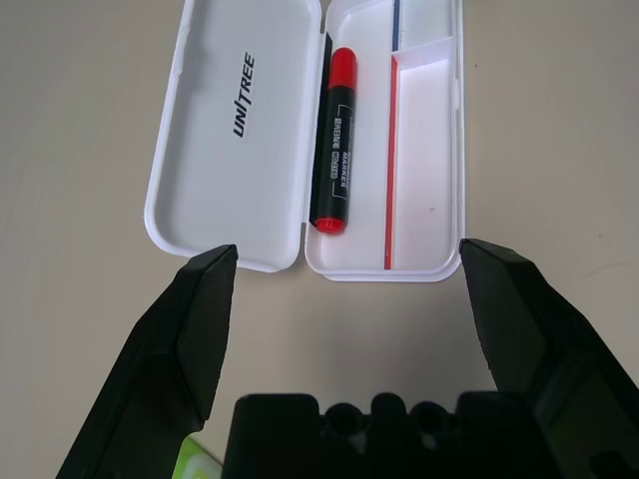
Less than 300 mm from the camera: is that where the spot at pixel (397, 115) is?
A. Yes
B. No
A
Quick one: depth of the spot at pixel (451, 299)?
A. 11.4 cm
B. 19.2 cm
B
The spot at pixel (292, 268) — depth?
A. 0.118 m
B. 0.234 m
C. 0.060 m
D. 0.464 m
B
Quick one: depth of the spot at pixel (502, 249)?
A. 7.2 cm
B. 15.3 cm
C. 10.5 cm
C
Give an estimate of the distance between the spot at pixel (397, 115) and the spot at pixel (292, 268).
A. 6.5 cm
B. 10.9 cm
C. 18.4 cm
B
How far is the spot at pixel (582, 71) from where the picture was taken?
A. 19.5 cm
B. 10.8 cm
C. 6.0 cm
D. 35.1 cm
A
